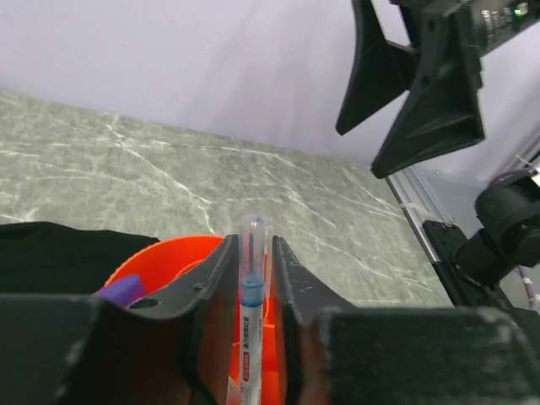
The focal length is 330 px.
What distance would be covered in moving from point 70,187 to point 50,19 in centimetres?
27.1

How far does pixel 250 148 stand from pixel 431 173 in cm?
39.2

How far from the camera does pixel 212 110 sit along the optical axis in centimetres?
57.1

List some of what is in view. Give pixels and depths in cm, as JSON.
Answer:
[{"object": "thin white pen", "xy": [251, 291], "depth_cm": 15.4}, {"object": "purple marker", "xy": [119, 288], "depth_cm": 16.0}]

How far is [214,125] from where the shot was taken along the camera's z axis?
0.586 metres

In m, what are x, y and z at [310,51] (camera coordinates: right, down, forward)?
(0.067, -0.247, 0.527)

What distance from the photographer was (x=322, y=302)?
77mm

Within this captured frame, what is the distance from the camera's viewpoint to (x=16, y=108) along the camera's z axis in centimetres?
48.3

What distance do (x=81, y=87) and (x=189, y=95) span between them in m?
0.173

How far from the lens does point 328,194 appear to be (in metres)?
0.530

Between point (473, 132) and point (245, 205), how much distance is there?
290 mm

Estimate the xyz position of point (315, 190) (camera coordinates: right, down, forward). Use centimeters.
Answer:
(7.4, -2.3, 52.9)

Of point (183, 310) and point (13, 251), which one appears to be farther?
point (13, 251)

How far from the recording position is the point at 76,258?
29.9cm

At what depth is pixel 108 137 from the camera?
490 mm

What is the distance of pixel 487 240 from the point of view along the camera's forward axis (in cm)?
42.1

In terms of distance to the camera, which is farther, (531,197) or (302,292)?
(531,197)

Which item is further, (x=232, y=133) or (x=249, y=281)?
(x=232, y=133)
